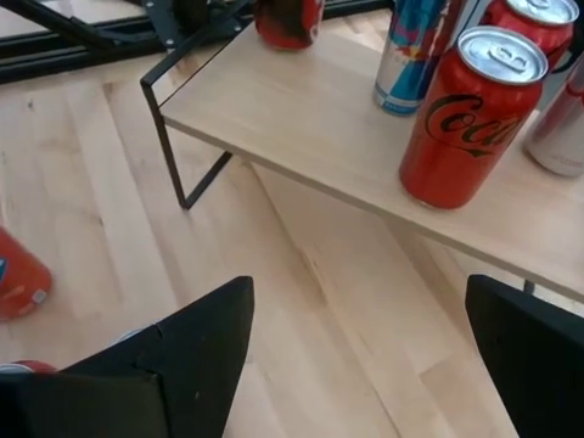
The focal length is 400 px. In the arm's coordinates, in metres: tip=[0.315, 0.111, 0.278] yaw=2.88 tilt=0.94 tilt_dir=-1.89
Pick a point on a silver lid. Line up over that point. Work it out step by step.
Silver lid: at (497, 50)
Where the gripper would land: (311, 420)
Offset right in the image: about 0.094 m
Offset up in the image: about 0.174 m
Image right, in the arm's axes = (cos(yaw), sin(yaw)) = (cos(2.88), sin(2.88)) = (-0.966, 0.259)
Image up, in the arm's axes = (-sin(yaw), cos(yaw)) = (-0.259, -0.966)
Move = offset right * image right + offset up * image up = 0.094 * (-0.966, 0.259) + 0.174 * (-0.259, -0.966) = (-0.136, -0.144) m
Target = tip + move = (0.315, 0.111) + (-0.136, -0.144) = (0.179, -0.033) m
Distance to move = sqrt((-0.136)^2 + (-0.144)^2) = 0.198 m
Lined up before moving (within 0.02 m)? 0.198 >= 0.02, so no
